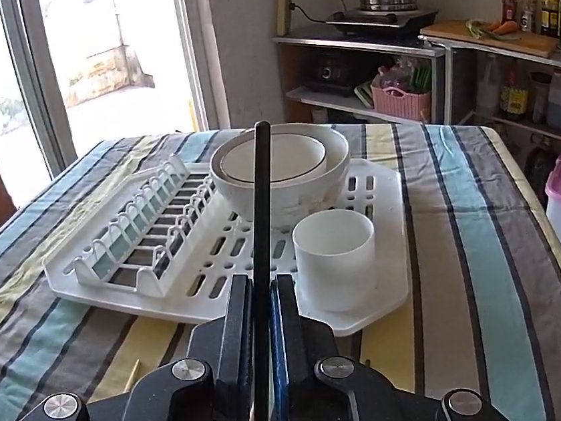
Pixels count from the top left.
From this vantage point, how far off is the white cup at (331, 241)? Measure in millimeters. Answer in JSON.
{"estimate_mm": 357}

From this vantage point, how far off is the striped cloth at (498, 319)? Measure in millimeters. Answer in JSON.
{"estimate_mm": 302}

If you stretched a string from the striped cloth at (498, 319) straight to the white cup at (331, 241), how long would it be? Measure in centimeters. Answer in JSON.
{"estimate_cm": 17.1}

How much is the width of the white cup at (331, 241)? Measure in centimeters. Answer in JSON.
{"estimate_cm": 6.4}

